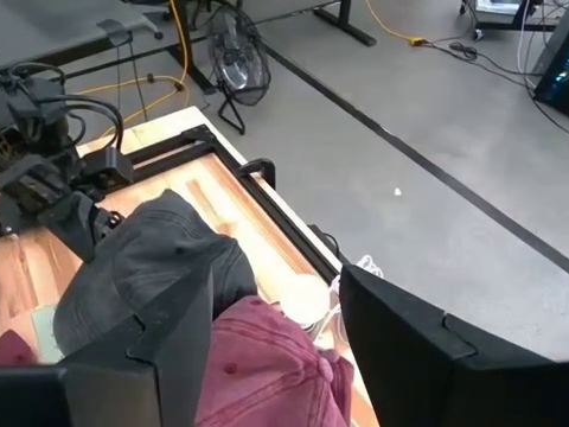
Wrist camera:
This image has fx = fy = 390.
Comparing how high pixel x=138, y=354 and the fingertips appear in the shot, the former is lower.
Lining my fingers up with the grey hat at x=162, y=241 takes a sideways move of 10.2 cm to the left.
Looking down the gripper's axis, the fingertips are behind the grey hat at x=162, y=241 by 28.6 cm.
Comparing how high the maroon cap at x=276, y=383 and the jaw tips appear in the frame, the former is lower.
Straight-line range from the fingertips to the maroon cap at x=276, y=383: 18.9 cm.
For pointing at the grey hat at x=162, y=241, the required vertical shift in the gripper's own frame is down.
